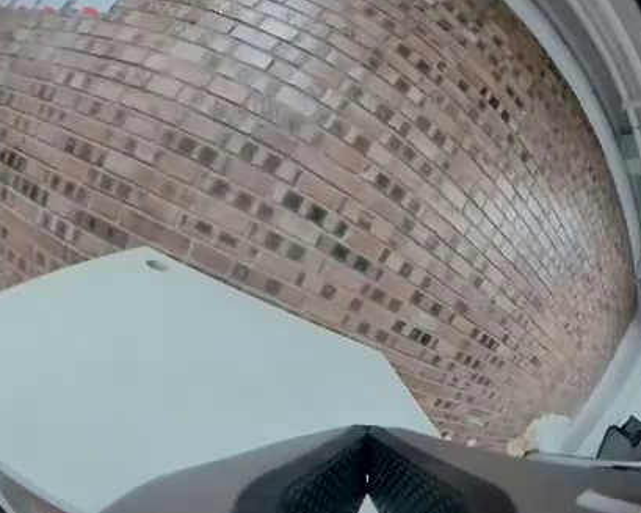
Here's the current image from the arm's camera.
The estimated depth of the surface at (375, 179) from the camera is 69 cm.
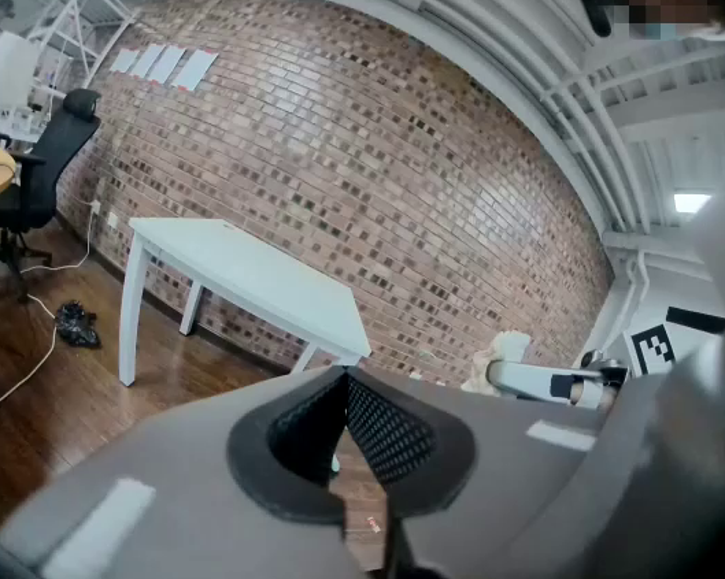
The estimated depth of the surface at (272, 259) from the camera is 82 cm.
